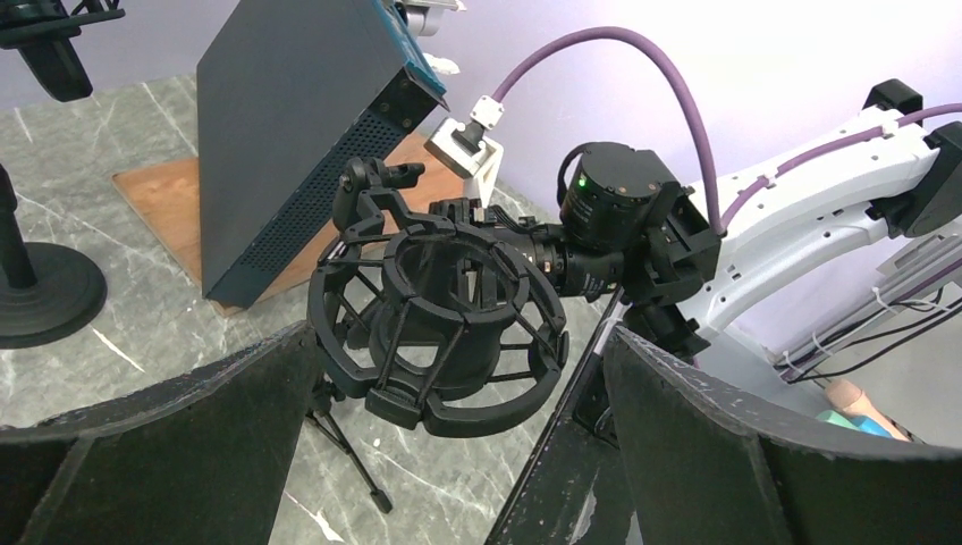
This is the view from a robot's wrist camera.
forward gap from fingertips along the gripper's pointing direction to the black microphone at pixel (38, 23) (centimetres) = 16.1
